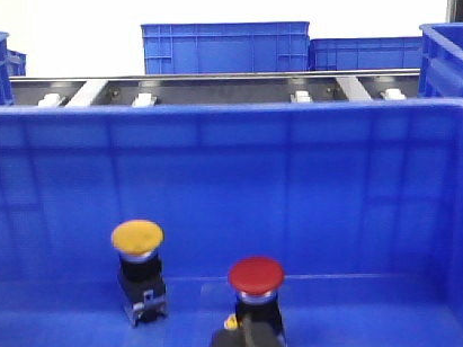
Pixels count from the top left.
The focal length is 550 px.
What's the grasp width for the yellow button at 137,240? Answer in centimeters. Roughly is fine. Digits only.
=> 4
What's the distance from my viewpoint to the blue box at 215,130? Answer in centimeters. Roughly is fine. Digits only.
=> 43
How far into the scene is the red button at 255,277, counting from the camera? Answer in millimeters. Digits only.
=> 374
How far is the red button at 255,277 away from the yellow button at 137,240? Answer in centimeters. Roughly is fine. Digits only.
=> 10
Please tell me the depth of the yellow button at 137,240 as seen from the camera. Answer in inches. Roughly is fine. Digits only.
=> 16
